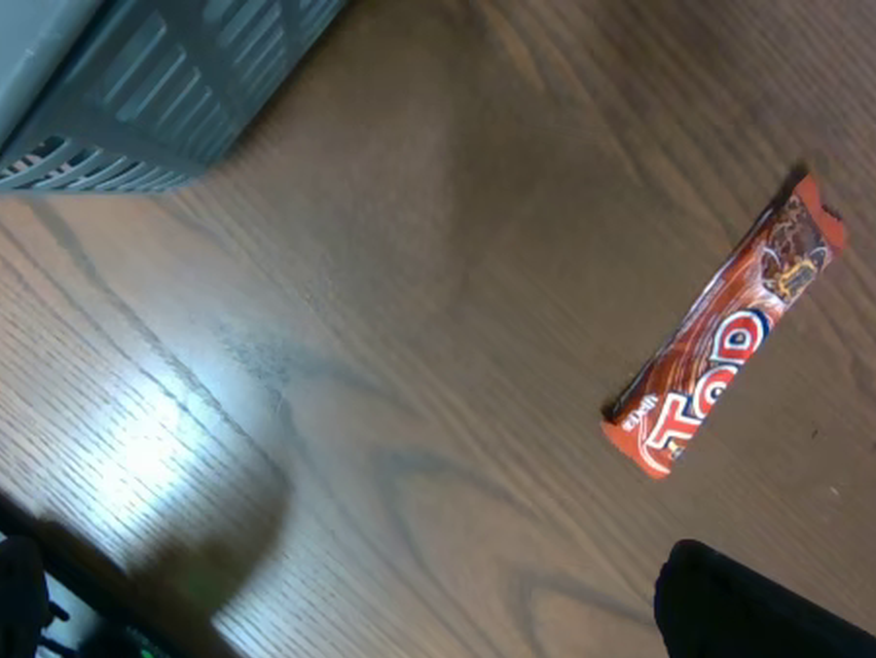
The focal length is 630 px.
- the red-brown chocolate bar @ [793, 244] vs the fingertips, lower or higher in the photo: Higher.
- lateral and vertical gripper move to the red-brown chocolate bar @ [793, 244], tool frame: Right by 25 cm and down by 3 cm.
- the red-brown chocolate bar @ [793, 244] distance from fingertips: 36 cm.
